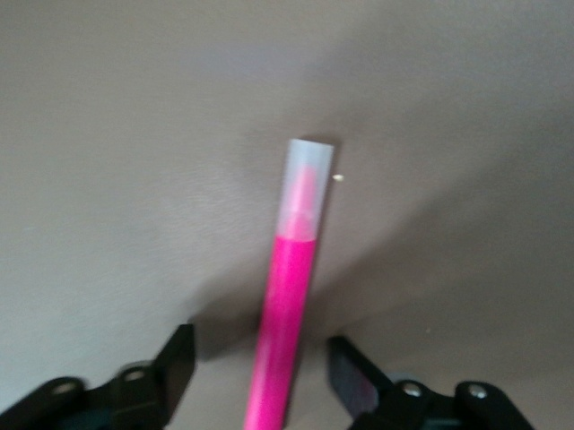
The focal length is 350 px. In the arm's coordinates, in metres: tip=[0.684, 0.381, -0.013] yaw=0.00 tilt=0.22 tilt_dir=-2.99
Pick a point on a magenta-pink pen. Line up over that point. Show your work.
Magenta-pink pen: pixel (308, 167)
Going straight down, the gripper lands at: (266, 342)
Error right in the picture ≈ 0.023 m
Error up in the picture ≈ 0.082 m
Picture right, in the arm's axes = (cos(yaw), sin(yaw)) = (cos(0.00), sin(0.00)) = (1.000, 0.000)
Picture up, in the arm's axes = (-sin(yaw), cos(yaw)) = (0.000, 1.000)
Move = error right × picture right + error up × picture up = 0.023 × (1.000, 0.000) + 0.082 × (0.000, 1.000) = (0.023, 0.082) m
Goal = tip + move = (0.684, 0.381) + (0.023, 0.082) = (0.707, 0.463) m
Distance to move = √(0.023² + 0.082²) = 0.085 m
Already lined up (within 0.02 m)? 0.085 ≥ 0.02, so no
